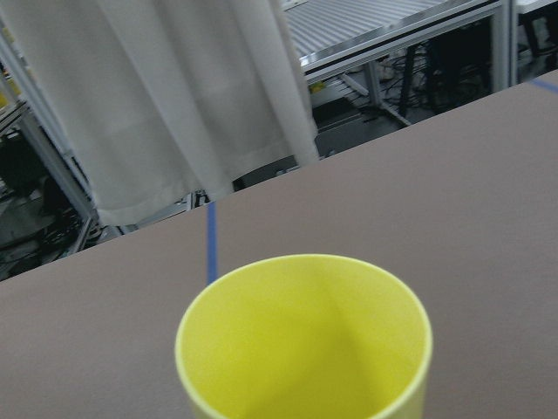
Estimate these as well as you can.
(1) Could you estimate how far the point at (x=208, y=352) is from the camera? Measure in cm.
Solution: Around 13.4 centimetres.
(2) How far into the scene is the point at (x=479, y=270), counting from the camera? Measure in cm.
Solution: Close to 28.6 centimetres.
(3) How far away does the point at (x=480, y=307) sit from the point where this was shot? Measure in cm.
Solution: The camera is 26.3 centimetres from the point at (x=480, y=307).
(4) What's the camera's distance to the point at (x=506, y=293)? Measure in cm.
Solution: Its depth is about 26.5 centimetres.
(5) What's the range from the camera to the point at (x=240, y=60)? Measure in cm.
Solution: It's about 96.6 centimetres away.
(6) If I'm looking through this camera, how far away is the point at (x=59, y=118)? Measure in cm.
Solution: Its depth is about 94.3 centimetres.
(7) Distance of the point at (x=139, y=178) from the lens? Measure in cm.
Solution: Roughly 105.8 centimetres.
